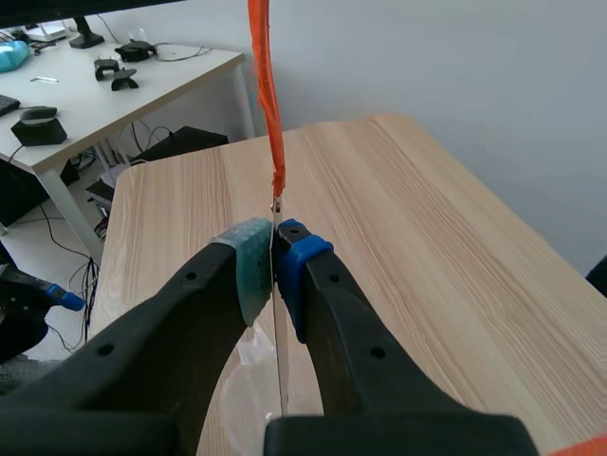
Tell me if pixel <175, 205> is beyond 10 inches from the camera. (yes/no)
yes

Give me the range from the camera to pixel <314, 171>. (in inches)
26.6 inches

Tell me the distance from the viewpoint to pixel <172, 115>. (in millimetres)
1580 millimetres

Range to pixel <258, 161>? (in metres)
0.717 metres

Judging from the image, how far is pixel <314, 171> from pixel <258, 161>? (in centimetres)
11.8 centimetres

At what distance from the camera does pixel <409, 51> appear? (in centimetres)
89.2 centimetres

